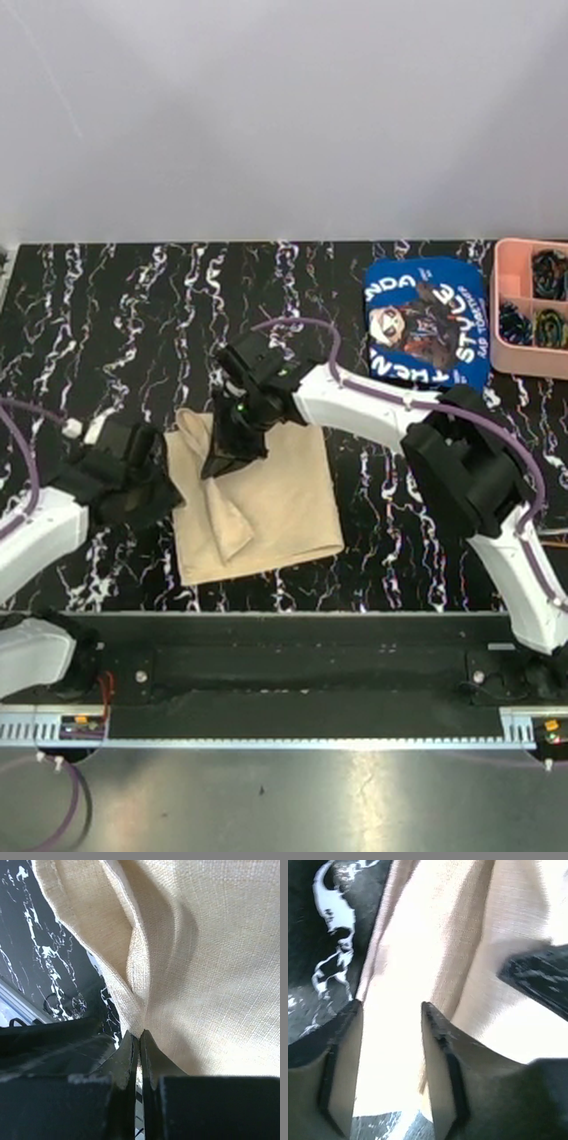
### Align with the napkin at pixel 486,886: left or right?
right

### How far ahead of the fingertips is the napkin at pixel 486,886, measured along the gripper's pointing direction?
65 millimetres

